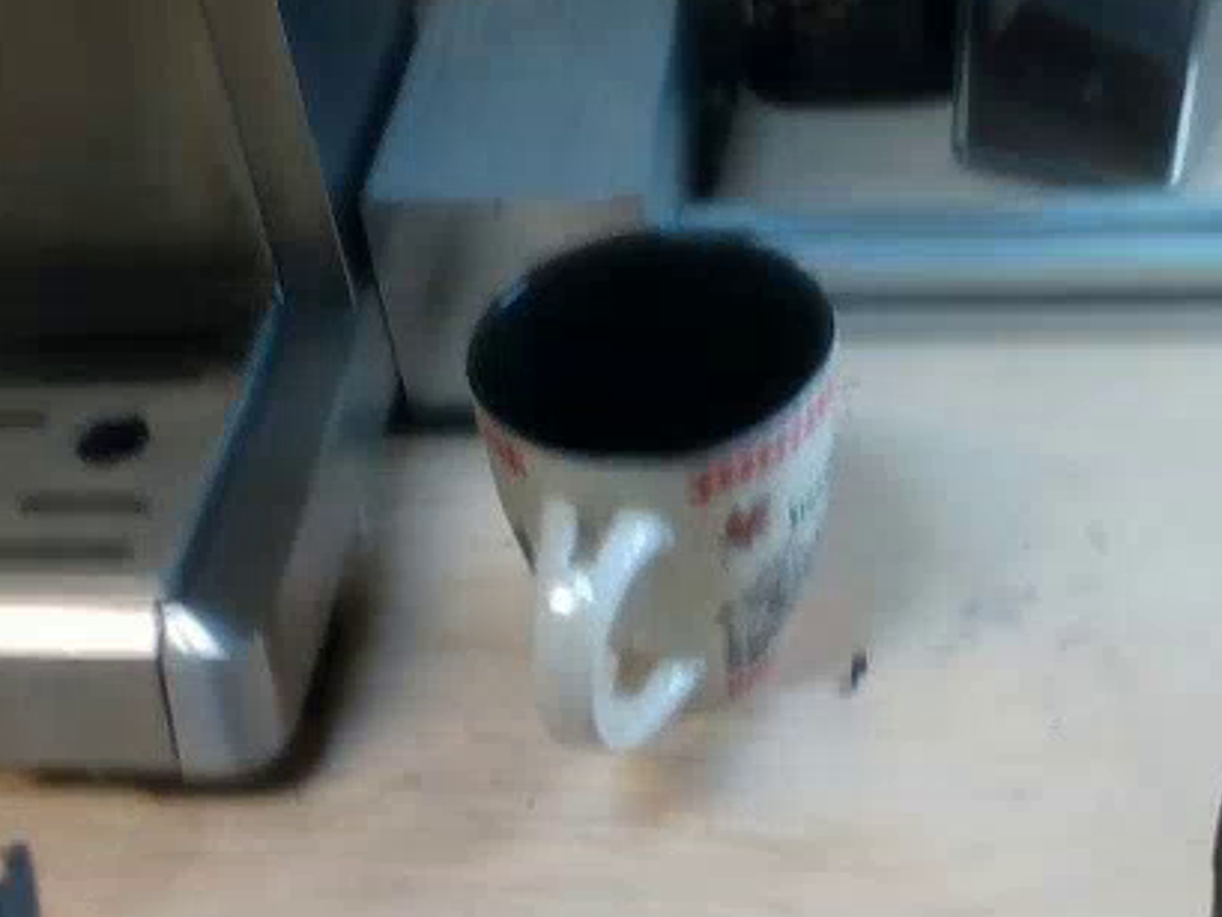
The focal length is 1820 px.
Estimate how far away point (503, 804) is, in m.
0.44
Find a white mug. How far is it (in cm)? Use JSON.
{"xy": [661, 479], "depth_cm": 37.5}
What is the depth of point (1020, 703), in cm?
44.8
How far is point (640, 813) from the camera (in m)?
0.44
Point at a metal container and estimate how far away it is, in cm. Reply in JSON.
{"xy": [1074, 31], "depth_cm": 57.4}
